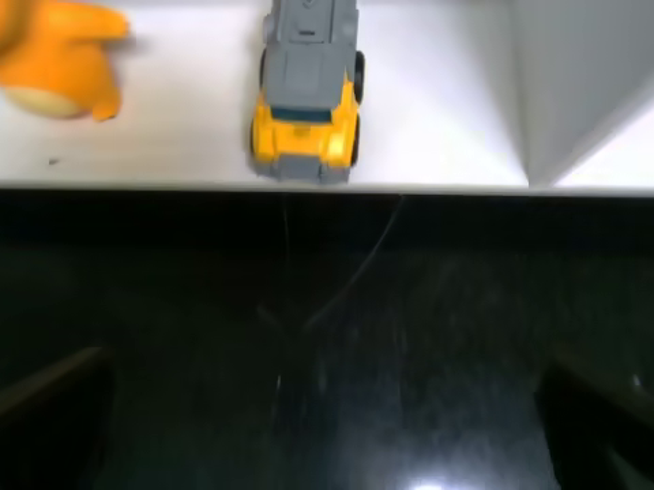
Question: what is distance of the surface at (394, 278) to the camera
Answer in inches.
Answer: The camera is 13.8 in from the surface at (394, 278).

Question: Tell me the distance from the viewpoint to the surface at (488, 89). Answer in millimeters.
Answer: The depth is 291 mm.

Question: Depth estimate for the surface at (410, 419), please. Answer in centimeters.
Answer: That's 32.0 cm.

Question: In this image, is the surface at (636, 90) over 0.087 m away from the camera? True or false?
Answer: true

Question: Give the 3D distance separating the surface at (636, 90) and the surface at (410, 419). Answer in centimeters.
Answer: 24.2 cm

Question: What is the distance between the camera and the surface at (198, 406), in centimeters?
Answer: About 32.1 cm.

